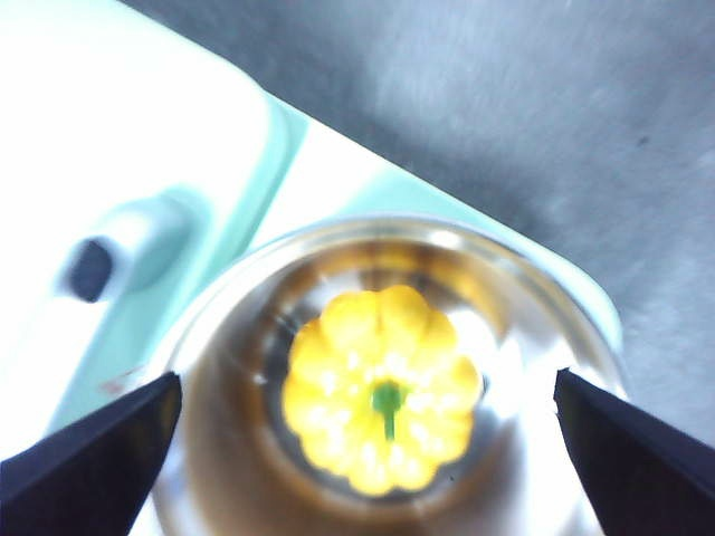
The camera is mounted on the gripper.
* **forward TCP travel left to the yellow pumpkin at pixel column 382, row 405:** 2 in
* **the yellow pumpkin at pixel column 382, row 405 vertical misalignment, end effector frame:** down by 2 in
